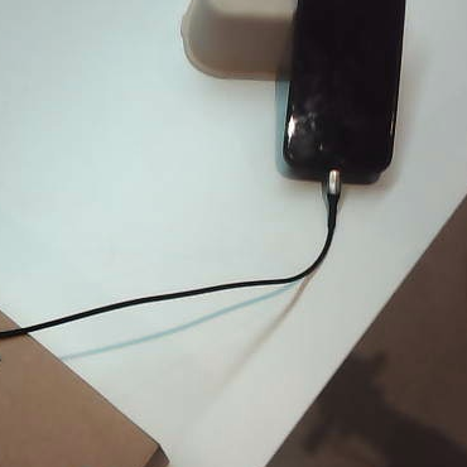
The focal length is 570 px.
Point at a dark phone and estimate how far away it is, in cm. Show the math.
Position in the image: (348, 19)
Edge pixels: (291, 66), (399, 75)
Span in pixels = sqrt((399 - 291)^2 + (75 - 66)^2) = 108 px
Physical span ≈ 8.2 cm
Depth = focal length * physical span / span in pixels = 570 * 8.2 / 108 = 43.3 cm
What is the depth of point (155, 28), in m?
0.536
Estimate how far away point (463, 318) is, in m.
1.160
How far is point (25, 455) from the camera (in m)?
0.315
